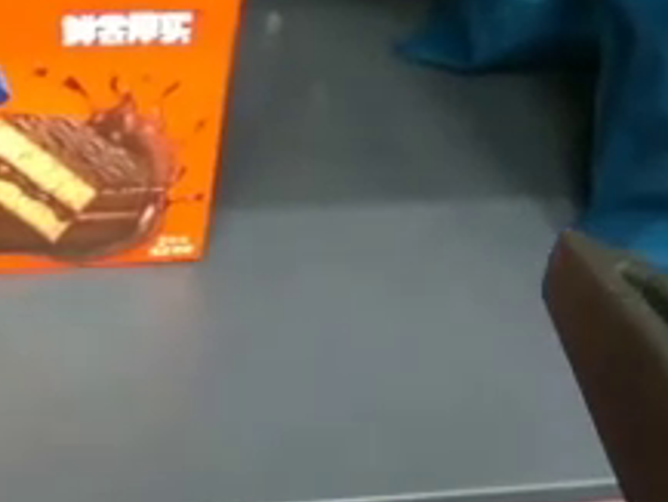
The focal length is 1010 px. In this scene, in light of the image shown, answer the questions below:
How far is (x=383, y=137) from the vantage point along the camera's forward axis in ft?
1.42

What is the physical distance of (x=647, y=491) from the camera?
0.11m

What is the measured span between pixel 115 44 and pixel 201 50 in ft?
0.08

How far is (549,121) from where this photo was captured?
18.33 inches

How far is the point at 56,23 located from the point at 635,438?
7.93 inches

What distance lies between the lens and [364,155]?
418mm

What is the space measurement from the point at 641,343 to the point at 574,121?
1.206 feet

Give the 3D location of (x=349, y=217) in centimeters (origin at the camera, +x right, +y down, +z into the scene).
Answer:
(0.4, -1.2, 38.1)

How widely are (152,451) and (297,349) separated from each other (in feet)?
0.21

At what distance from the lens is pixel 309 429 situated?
0.29 meters

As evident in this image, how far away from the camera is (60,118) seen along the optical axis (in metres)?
0.29

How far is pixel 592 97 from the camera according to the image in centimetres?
49.1

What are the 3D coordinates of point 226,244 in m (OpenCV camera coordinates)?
(-0.038, -0.002, 0.355)

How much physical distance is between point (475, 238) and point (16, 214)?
0.17m

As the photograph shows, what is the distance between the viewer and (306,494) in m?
0.28

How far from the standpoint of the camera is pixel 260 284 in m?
0.34

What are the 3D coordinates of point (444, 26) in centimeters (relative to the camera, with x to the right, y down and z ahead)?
(4.8, -10.4, 49.7)

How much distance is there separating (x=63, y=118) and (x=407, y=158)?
17.1 centimetres
